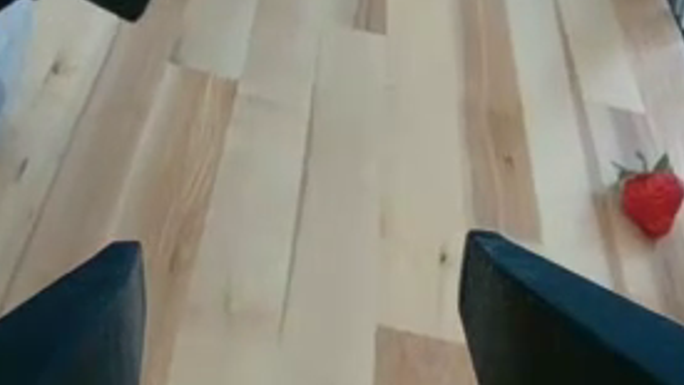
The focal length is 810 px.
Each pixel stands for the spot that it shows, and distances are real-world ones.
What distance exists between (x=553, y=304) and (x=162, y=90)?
15.21 inches

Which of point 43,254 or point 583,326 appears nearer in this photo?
point 583,326

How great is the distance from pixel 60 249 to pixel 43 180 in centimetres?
4.3

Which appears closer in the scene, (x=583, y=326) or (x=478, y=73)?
(x=583, y=326)

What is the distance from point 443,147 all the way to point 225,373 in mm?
203

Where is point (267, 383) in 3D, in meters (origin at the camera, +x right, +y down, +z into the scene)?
(-0.033, 0.081, 0.347)

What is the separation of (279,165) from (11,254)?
150 millimetres

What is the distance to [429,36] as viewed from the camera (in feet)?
1.82

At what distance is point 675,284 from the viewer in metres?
0.46

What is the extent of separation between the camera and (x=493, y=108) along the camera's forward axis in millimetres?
522

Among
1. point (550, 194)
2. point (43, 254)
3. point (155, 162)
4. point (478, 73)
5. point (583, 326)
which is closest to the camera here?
point (583, 326)

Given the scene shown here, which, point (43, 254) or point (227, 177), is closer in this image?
point (43, 254)

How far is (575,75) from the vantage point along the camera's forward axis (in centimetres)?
57.1

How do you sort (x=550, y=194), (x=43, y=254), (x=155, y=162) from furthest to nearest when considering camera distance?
1. (x=550, y=194)
2. (x=155, y=162)
3. (x=43, y=254)

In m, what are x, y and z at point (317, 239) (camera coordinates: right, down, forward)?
(-0.014, 0.023, 0.407)

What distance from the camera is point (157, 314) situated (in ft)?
1.16

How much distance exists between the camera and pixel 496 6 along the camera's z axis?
60.5cm

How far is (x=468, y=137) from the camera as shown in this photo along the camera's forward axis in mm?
494

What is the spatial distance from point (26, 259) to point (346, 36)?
26.7cm

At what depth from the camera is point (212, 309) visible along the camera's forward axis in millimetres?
363

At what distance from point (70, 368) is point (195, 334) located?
0.29 m

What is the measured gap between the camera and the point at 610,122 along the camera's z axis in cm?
54.6

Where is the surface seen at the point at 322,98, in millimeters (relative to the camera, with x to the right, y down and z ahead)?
(-13, -57, 480)
